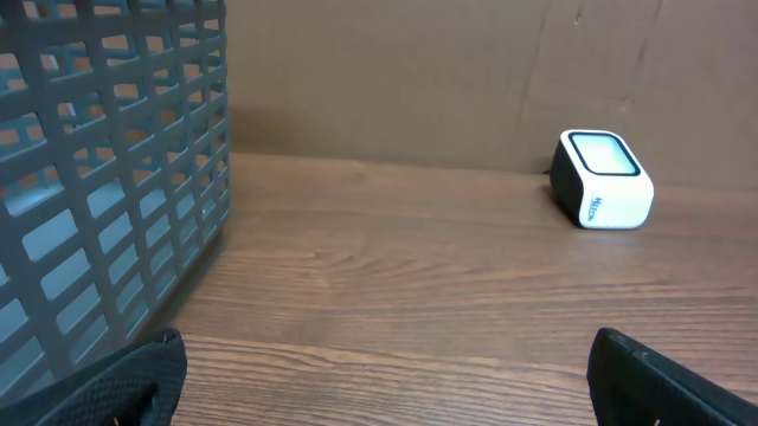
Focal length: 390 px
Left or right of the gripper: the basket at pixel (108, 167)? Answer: left
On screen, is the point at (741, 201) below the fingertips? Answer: no
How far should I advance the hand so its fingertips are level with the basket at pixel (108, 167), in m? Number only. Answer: 0.118
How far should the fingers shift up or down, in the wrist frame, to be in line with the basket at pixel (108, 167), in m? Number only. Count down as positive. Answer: -0.007
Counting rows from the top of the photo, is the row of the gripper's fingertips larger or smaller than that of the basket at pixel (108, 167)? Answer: larger
